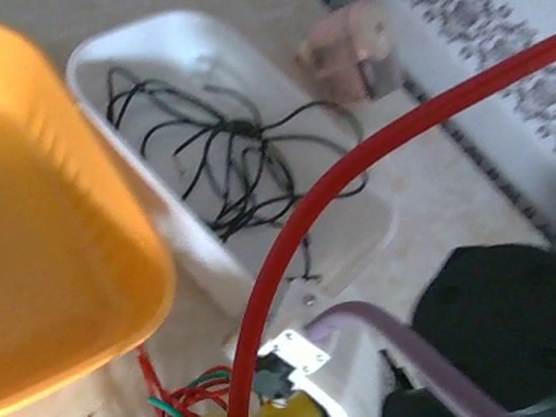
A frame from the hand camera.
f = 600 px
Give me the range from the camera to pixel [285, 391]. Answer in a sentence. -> Pixel [285, 391] lies at roughly 24.2 centimetres from the camera.
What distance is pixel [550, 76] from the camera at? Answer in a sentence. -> Relative to the camera, pixel [550, 76] sits at a depth of 63.5 centimetres.
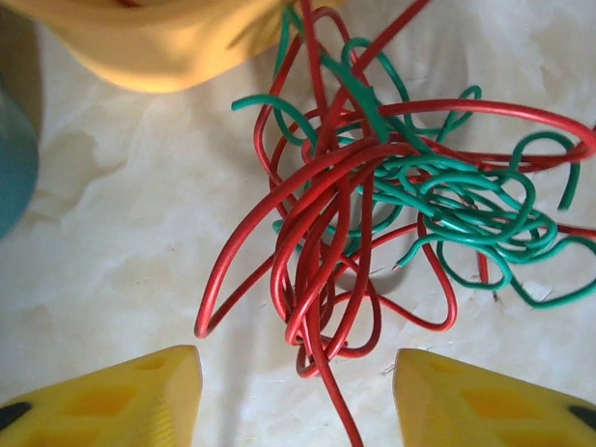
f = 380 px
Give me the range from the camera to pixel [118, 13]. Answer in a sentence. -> Pixel [118, 13] lies at roughly 9.7 centimetres from the camera.
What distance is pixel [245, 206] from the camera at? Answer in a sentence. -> Relative to the camera, pixel [245, 206] sits at a depth of 16.3 centimetres.
